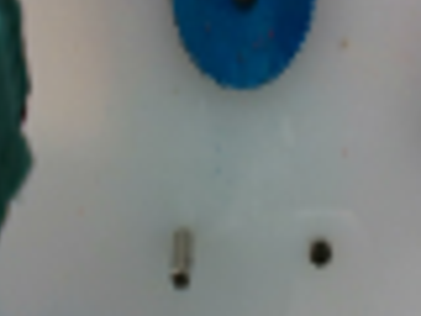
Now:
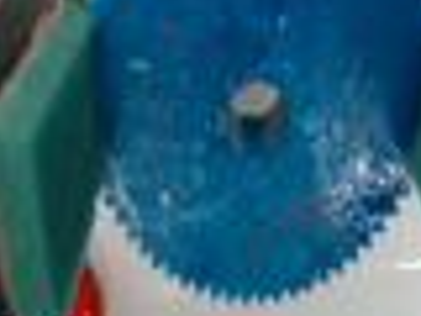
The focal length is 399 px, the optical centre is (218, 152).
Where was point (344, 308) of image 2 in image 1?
out of view
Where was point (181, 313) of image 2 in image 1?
out of view
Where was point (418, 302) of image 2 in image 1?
out of view
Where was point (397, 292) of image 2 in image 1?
out of view
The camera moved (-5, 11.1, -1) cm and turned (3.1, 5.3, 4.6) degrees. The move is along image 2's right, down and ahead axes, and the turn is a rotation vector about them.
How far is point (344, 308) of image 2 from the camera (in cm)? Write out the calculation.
Same point in image 1: out of view, so can't triangulate
Estimated depth ≈ 36.2 cm
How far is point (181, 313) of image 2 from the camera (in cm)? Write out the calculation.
Same point in image 1: out of view, so can't triangulate
Estimated depth ≈ 35.4 cm
